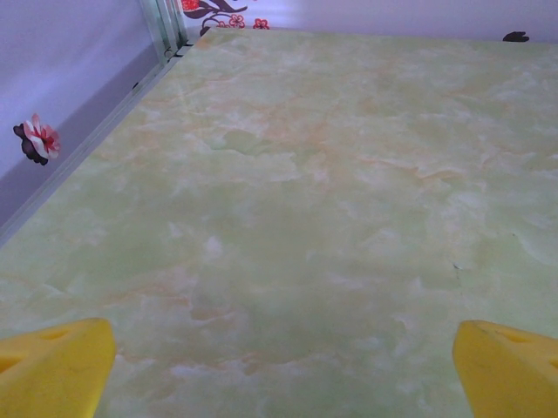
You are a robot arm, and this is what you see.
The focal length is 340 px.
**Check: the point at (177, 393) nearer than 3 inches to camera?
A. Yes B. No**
B.

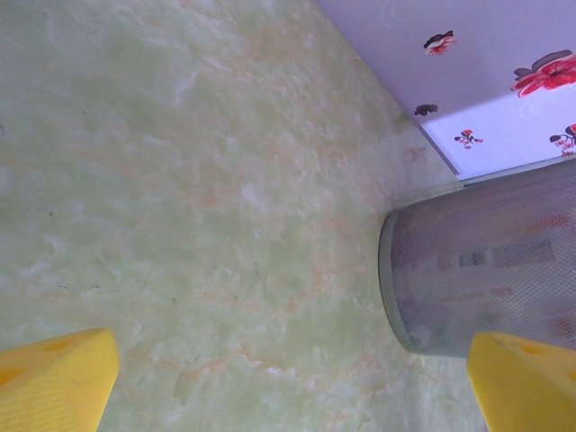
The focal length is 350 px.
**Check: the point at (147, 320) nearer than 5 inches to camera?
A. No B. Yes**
A.

